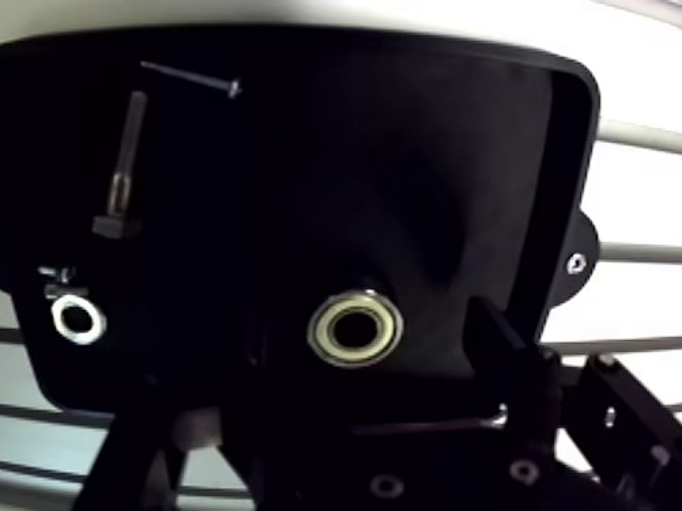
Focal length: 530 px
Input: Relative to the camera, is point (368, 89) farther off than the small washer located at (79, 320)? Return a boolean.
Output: False
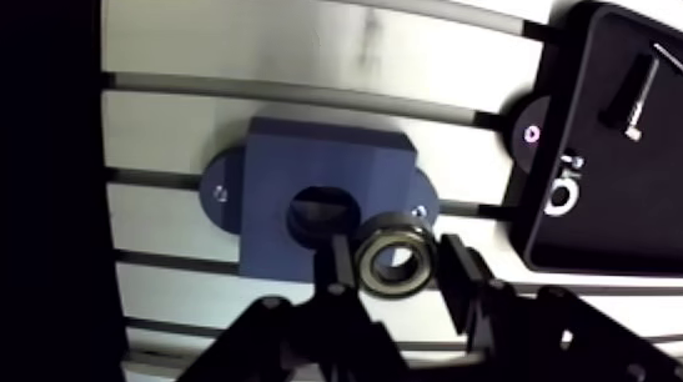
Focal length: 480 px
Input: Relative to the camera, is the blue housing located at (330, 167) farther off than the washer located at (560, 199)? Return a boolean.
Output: False
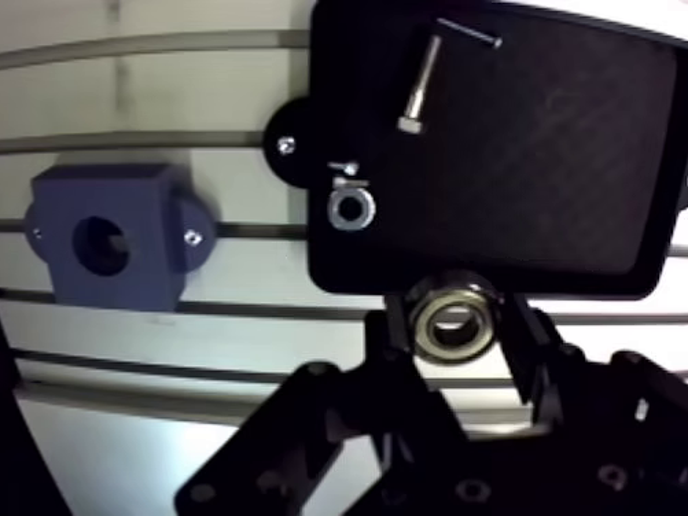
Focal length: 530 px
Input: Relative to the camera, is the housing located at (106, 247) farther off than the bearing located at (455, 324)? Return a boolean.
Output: True
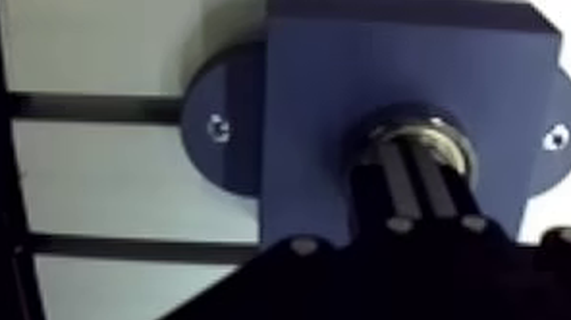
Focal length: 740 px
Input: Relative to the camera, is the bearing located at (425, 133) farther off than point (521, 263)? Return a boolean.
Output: True
